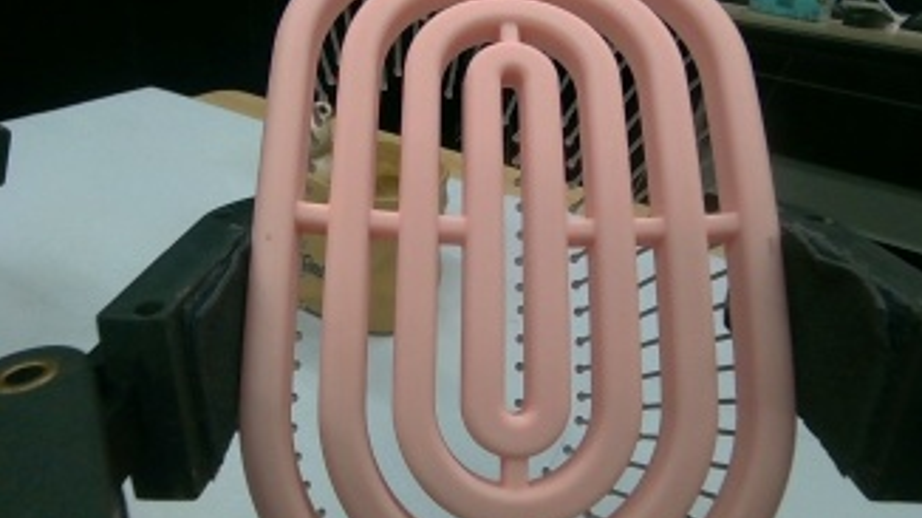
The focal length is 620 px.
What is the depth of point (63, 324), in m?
0.291
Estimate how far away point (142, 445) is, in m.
0.063
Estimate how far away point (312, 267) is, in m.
0.301
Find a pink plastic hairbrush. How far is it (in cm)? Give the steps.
Pixel: (558, 423)
Endpoints: (255, 242), (776, 242)
Size in the image = 776 - 255 = 521 px
True size: about 6.7 cm
Depth = focal length * true size / size in the image = 620 * 6.7 / 521 = 8.0 cm
